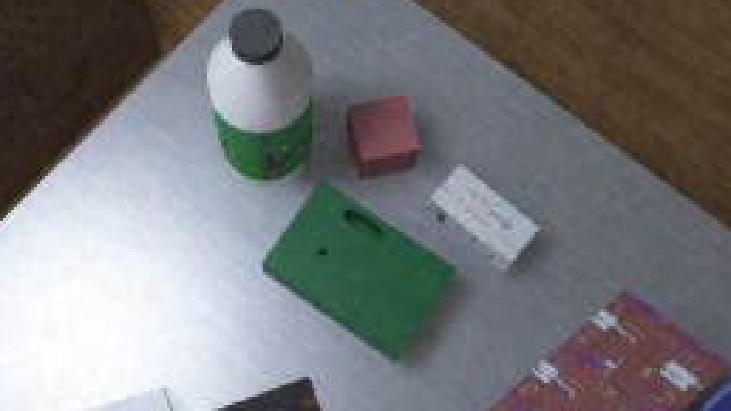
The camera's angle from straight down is 18°.
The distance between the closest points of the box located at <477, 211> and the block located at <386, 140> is 25 mm.
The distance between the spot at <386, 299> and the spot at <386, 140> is 109 mm.
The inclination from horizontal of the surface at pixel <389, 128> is 0°.
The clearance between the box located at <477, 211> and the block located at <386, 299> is 27 mm.
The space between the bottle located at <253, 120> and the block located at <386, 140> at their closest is 27 mm.
